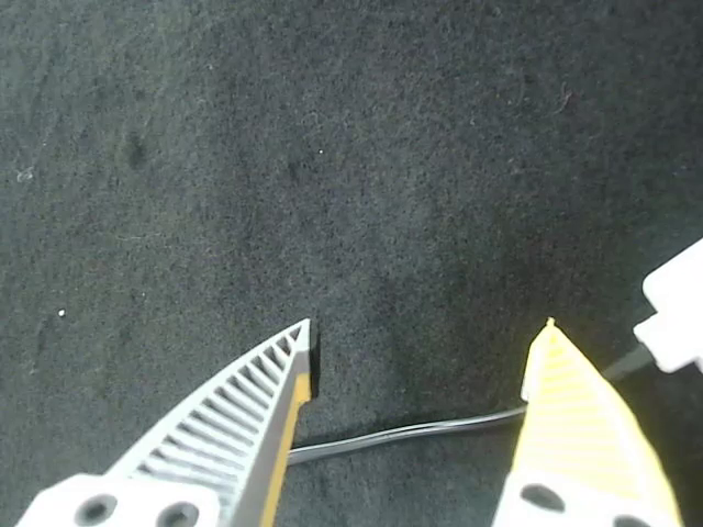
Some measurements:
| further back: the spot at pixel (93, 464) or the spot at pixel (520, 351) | The spot at pixel (93, 464). |
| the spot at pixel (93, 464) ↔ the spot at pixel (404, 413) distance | 11.3 centimetres. |
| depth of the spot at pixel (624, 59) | 12.9 centimetres. |
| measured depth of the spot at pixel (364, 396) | 14.7 centimetres. |
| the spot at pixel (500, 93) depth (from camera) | 13.7 centimetres. |
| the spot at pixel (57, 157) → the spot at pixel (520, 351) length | 16.9 centimetres. |
